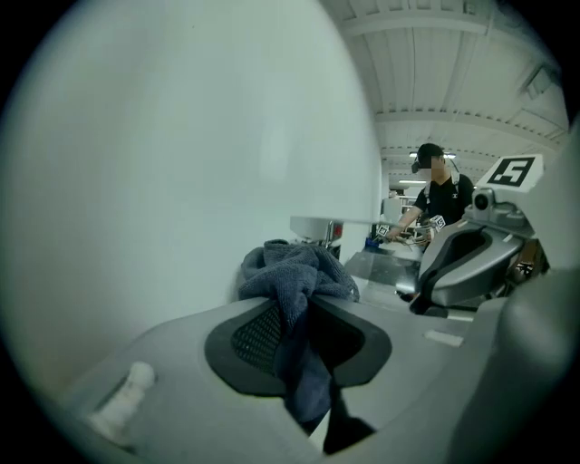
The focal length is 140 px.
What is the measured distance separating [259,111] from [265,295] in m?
0.189

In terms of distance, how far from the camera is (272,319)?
0.277ft

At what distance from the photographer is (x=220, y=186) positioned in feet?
0.349

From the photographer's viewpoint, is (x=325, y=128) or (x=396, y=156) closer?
(x=325, y=128)

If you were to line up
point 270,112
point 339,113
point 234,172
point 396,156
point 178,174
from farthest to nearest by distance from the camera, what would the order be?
point 396,156
point 339,113
point 270,112
point 234,172
point 178,174

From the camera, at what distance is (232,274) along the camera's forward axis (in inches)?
4.80

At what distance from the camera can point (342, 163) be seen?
35.8 cm

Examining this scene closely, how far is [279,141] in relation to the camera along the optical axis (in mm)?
159

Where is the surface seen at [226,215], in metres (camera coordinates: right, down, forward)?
(-0.058, -0.013, 0.114)

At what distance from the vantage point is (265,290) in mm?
95

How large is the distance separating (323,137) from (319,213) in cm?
17.0

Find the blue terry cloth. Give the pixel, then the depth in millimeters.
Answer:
(294, 273), 95 millimeters

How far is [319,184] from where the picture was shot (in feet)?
0.839

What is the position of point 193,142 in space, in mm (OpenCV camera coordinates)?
(-75, -67, 81)

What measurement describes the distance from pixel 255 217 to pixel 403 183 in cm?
653.9

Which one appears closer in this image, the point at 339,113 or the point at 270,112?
the point at 270,112

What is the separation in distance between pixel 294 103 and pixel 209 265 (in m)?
0.251

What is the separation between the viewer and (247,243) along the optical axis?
13.5 centimetres
